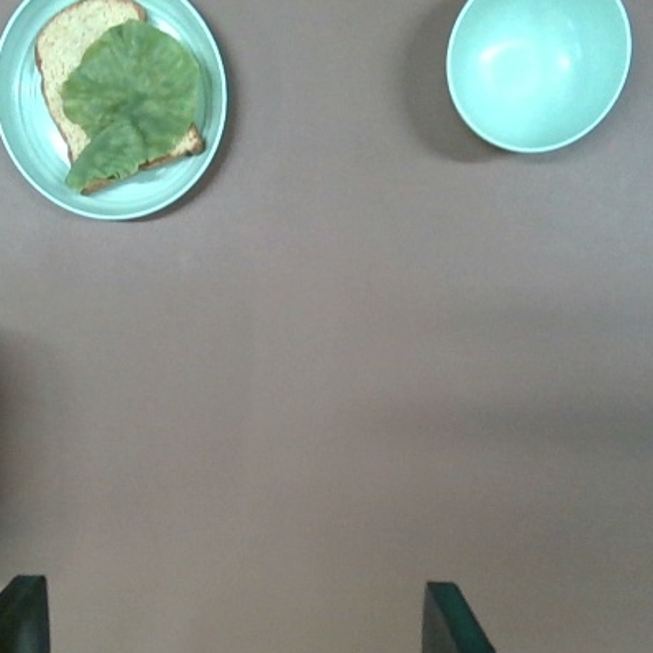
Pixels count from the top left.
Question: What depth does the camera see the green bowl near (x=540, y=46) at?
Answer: 51.2 cm

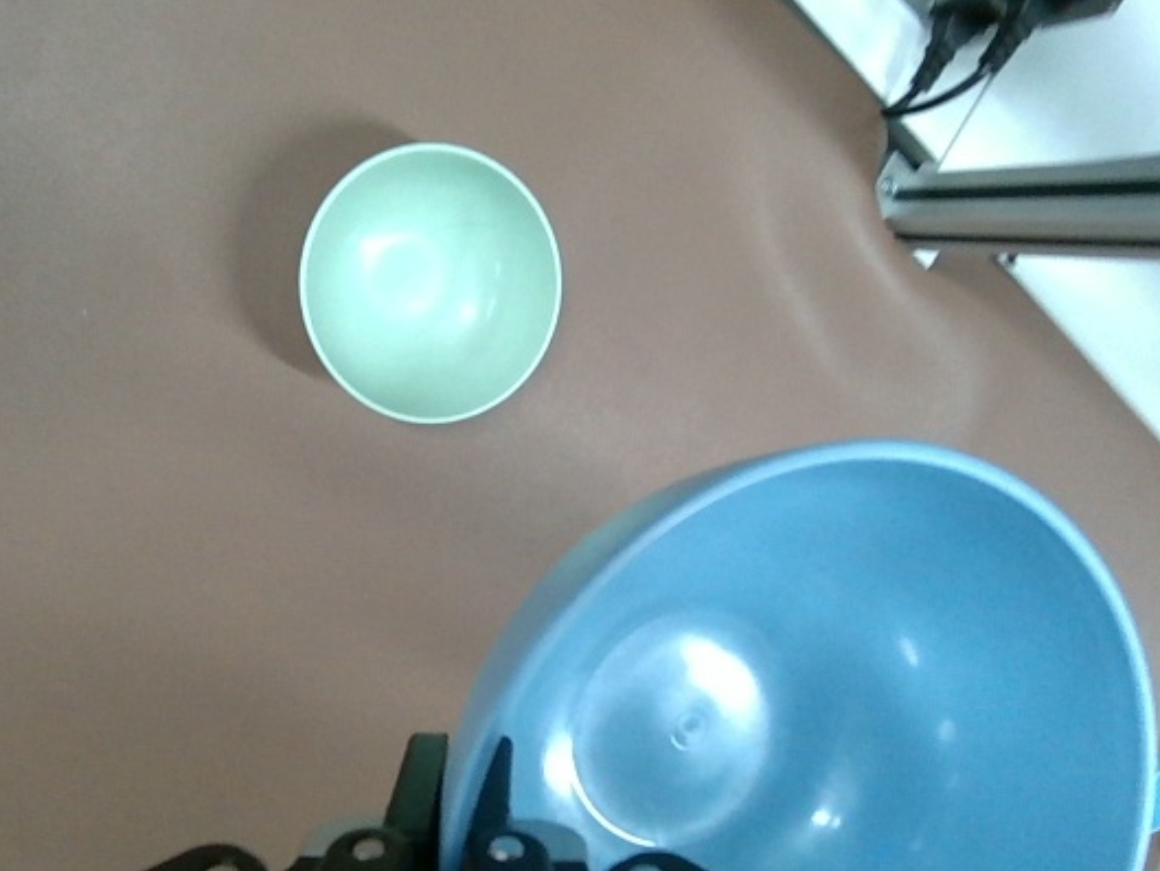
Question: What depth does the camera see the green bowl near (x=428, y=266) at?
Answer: 46.2 cm

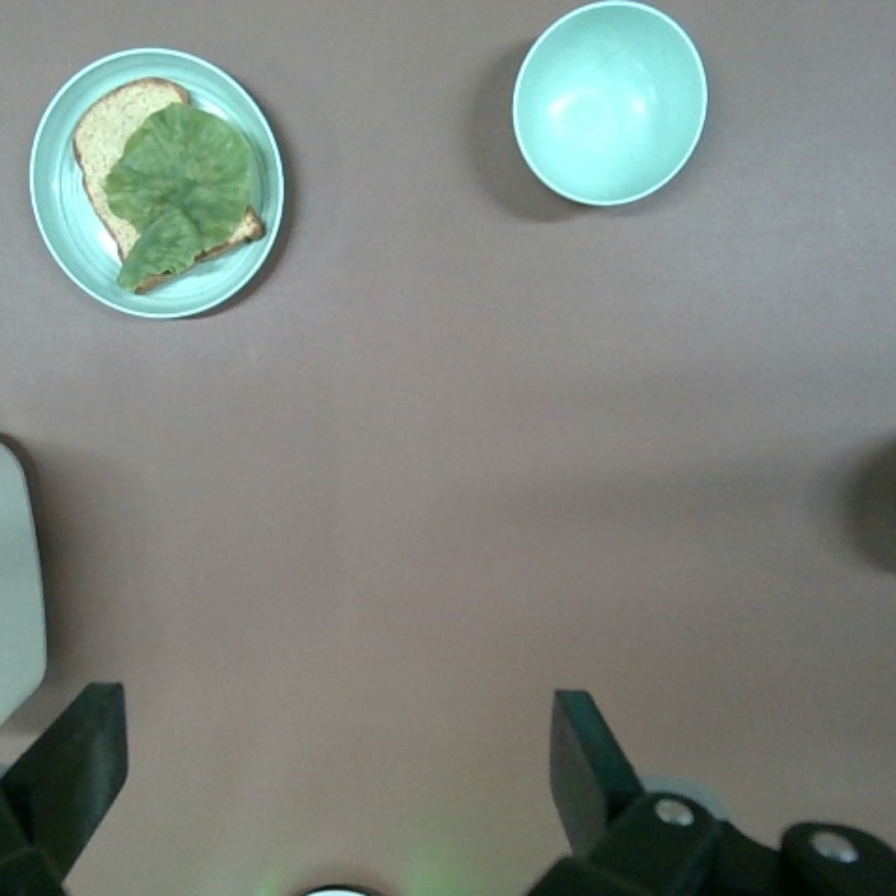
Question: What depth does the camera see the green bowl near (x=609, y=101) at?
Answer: 54.5 cm

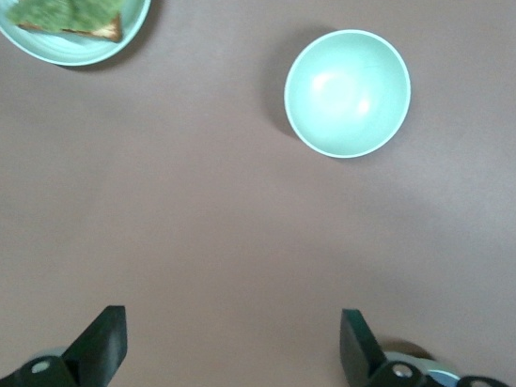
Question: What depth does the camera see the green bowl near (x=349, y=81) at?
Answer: 43.4 cm

